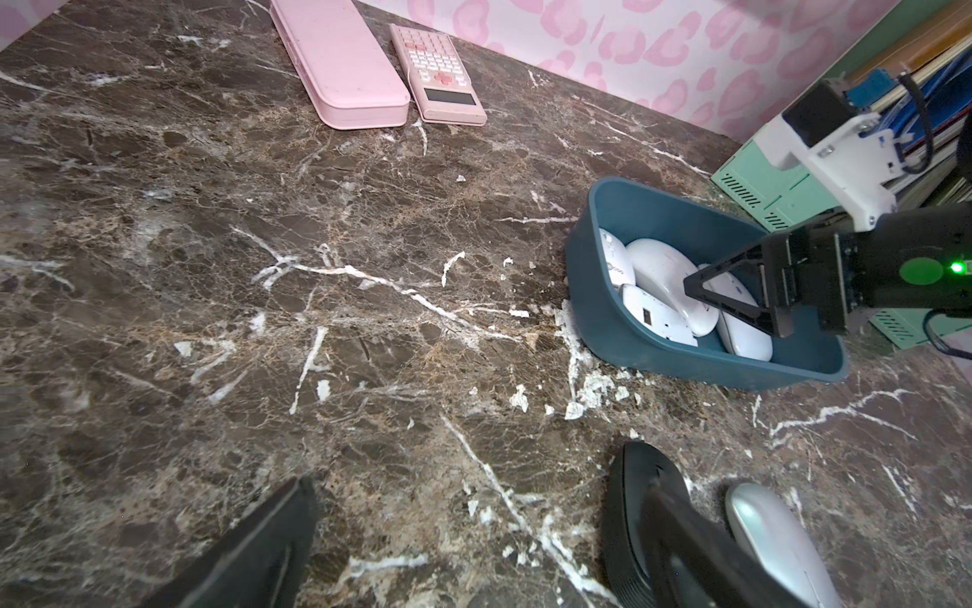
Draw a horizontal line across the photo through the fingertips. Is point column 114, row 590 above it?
No.
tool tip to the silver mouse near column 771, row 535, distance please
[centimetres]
27.4 cm from the fingertips.
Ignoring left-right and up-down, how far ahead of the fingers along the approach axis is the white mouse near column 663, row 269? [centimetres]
Still 23.8 cm.
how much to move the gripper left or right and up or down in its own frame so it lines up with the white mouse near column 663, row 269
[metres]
To line the gripper up with the white mouse near column 663, row 269 in its own frame, it should move 0.179 m right and 0.031 m down.
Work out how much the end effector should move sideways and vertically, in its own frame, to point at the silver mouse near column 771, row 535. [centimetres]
The gripper should go 21.0 cm right and 15.7 cm down.
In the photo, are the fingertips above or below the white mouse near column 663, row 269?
The fingertips appear below the white mouse near column 663, row 269 in the photo.
